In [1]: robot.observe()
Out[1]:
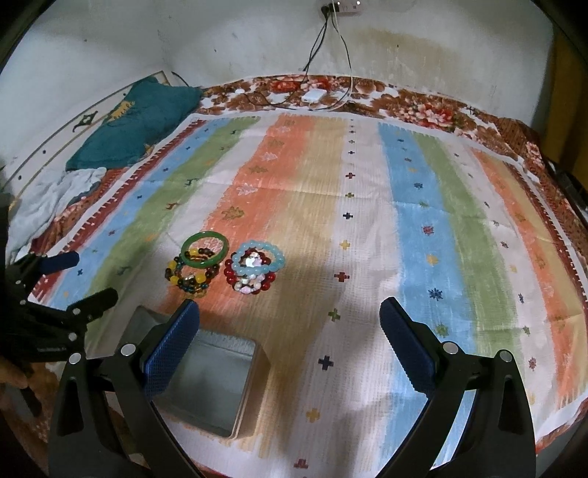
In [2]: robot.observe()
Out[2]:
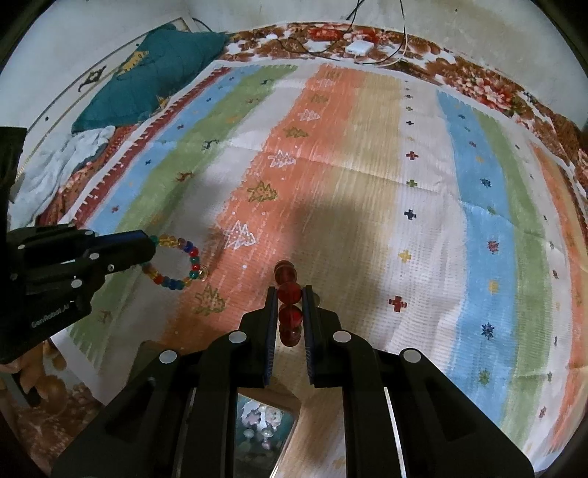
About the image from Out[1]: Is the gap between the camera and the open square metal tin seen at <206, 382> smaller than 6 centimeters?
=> No
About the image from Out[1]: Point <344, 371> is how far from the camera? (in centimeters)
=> 20.1 centimeters
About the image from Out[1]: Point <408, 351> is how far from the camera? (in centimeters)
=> 7.6 centimeters
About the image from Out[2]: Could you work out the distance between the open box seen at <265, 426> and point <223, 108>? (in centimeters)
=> 54.5 centimeters
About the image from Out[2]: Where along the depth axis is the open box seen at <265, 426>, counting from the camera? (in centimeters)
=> 15.8 centimeters
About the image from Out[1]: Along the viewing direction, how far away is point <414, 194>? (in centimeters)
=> 38.4 centimeters
